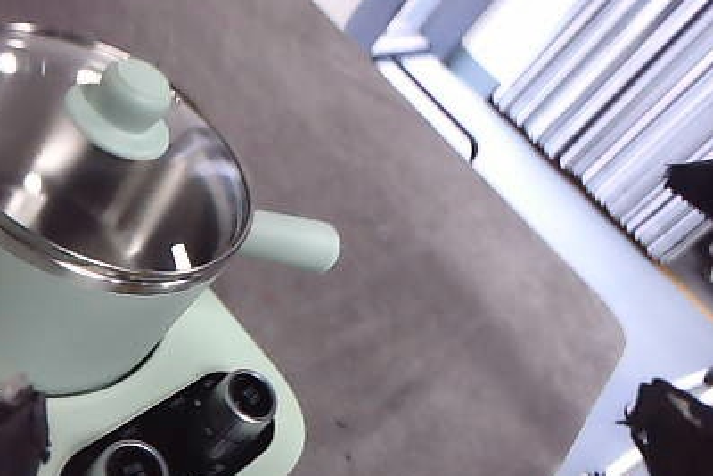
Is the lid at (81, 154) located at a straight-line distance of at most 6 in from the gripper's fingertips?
no
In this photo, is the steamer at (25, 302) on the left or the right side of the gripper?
left
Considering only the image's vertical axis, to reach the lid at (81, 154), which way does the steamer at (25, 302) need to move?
up
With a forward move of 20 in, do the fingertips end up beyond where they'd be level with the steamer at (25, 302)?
yes
